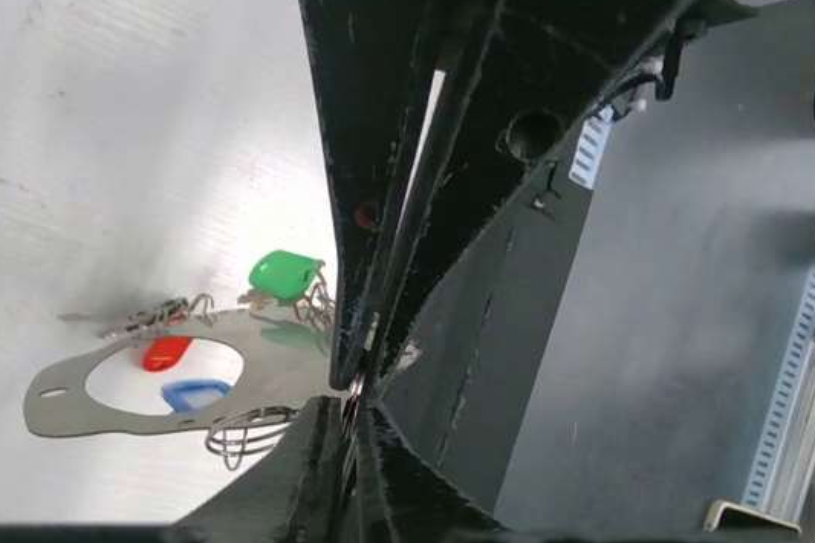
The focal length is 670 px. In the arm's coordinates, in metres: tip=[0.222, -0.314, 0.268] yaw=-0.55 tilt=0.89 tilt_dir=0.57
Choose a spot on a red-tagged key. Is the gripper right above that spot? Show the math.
Red-tagged key: at (168, 347)
Where the gripper would land: (140, 322)
Offset right in the picture: about 0.013 m
Offset up in the picture: about -0.014 m
Picture right, in the arm's axes = (cos(yaw), sin(yaw)) = (cos(-0.55), sin(-0.55)) = (0.853, -0.523)
Picture up, in the arm's axes = (-sin(yaw), cos(yaw)) = (0.523, 0.853)
Move = offset right * picture right + offset up * picture up = 0.013 * (0.853, -0.523) + (-0.014) * (0.523, 0.853) = (0.004, -0.019) m
Goal = tip + move = (0.222, -0.314) + (0.004, -0.019) = (0.226, -0.333) m
Distance to move = sqrt(0.004^2 + (-0.019)^2) = 0.019 m
Lined up (within 0.02 m)? 0.019 < 0.02, so yes
